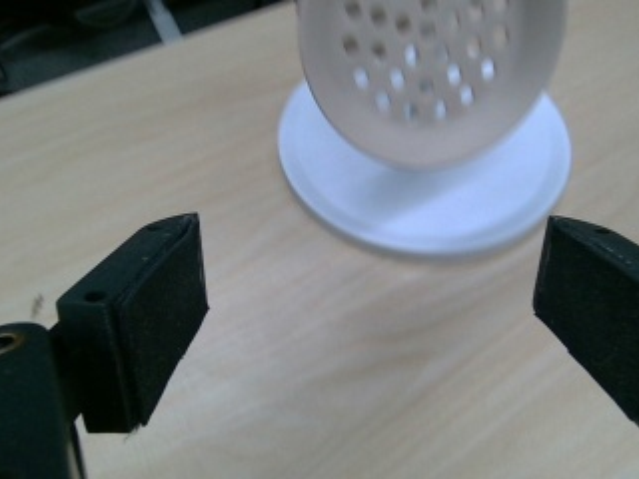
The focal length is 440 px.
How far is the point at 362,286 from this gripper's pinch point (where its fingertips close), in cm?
15.4

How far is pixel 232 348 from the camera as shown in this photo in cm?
24.7

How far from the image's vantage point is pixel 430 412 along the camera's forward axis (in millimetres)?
222

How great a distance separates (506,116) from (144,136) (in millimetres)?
263

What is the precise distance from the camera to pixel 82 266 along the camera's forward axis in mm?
283

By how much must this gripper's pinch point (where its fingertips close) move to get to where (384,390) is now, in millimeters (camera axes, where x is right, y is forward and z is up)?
(19, 119, -78)

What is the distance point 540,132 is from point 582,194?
54mm

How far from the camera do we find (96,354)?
7.0 centimetres

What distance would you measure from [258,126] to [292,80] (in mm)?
60

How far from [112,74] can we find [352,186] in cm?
25.1

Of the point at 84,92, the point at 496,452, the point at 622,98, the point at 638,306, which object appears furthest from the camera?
the point at 84,92

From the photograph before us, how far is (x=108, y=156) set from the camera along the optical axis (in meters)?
0.334

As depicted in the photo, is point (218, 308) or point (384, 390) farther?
point (218, 308)

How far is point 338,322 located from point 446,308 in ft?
0.210

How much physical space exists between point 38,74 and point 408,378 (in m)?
1.674

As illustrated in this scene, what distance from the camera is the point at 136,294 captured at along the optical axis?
0.073 metres

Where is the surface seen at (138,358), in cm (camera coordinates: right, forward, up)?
(-3.0, 7.4, -2.0)

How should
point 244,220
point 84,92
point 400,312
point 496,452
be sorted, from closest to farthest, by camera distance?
1. point 496,452
2. point 400,312
3. point 244,220
4. point 84,92

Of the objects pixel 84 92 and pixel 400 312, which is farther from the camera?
pixel 84 92

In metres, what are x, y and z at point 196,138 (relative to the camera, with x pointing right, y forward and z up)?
(-0.094, 0.339, 0.078)

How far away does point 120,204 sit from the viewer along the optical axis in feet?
1.011

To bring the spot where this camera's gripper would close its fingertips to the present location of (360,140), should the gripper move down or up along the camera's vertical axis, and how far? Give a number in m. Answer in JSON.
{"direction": "up", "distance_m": 0.053}

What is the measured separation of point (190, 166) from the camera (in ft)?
1.061

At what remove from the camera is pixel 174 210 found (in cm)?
30.2

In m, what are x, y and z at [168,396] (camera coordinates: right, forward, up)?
(-0.080, 0.235, -0.084)

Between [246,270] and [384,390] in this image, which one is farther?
[246,270]

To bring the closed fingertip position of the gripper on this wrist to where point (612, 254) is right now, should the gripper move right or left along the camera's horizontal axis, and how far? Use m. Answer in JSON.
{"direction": "right", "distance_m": 0.040}
